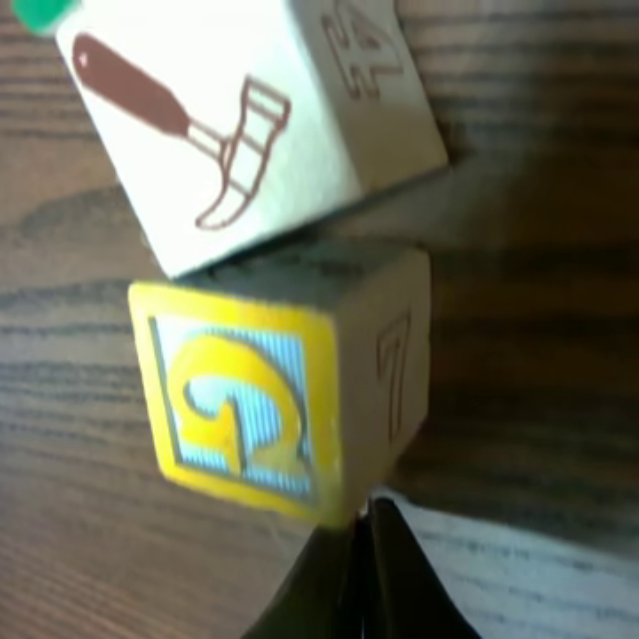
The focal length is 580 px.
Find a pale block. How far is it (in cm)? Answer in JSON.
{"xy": [284, 336], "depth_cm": 6.5}
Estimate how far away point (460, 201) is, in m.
0.081
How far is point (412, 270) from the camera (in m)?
0.081
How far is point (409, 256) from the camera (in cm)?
8.1
